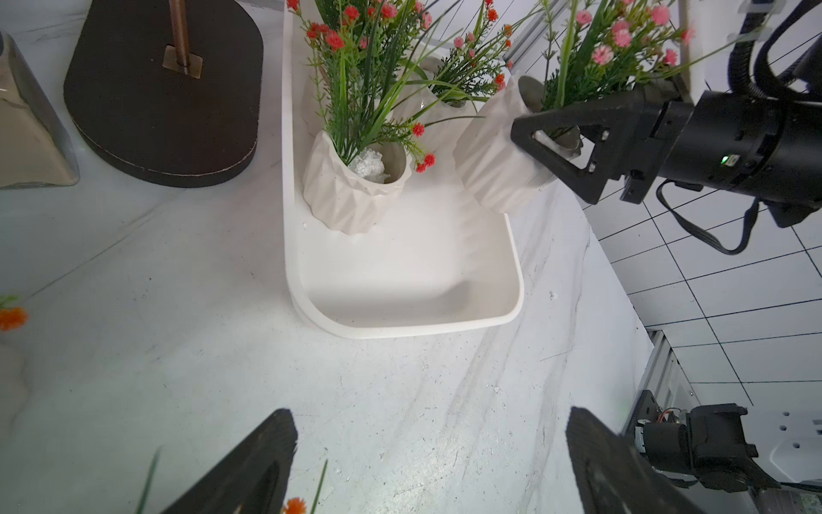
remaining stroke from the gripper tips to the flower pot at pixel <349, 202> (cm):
19.0
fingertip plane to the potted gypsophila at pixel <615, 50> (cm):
16.1
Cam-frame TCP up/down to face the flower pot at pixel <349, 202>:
up
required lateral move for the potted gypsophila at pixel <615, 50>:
right
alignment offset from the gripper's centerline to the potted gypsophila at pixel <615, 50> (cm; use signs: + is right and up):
12.4, 11.6
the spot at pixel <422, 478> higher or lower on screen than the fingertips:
lower
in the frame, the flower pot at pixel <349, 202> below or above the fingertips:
above
